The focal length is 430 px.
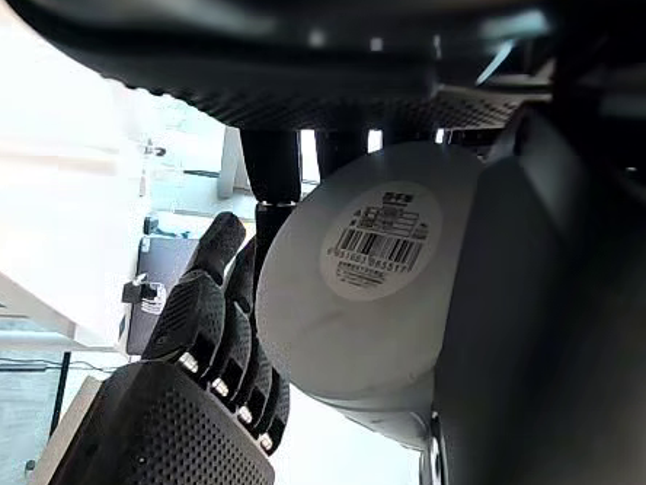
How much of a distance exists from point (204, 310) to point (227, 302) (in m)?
0.016

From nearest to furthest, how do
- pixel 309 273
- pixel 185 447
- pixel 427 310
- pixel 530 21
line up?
pixel 530 21, pixel 427 310, pixel 309 273, pixel 185 447

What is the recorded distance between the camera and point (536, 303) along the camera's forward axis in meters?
0.047

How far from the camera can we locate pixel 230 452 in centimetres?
15.4

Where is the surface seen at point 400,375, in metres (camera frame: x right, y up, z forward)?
(0.014, -0.023, 0.074)

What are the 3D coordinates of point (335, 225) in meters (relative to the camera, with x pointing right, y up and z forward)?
(0.003, 0.004, 0.101)

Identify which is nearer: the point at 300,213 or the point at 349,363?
the point at 349,363

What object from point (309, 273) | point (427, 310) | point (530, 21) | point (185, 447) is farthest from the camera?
point (185, 447)

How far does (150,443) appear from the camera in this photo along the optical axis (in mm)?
129

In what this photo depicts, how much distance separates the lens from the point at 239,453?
0.159 metres

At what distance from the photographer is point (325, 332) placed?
0.088 m

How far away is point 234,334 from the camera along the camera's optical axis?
0.582 feet

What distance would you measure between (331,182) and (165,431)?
91 millimetres

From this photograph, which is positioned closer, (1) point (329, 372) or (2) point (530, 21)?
(2) point (530, 21)

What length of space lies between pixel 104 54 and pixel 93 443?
110 millimetres

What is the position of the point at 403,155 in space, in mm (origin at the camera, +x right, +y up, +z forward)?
(19, 20, 101)

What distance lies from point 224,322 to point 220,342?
0.011 meters

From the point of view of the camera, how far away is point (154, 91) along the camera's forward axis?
0.250ft

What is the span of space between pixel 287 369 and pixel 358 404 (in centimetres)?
1.9

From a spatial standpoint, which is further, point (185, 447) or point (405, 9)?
point (185, 447)

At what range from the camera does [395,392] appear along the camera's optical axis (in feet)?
0.245

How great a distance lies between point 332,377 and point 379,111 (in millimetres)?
52

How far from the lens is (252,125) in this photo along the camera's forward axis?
0.100 meters
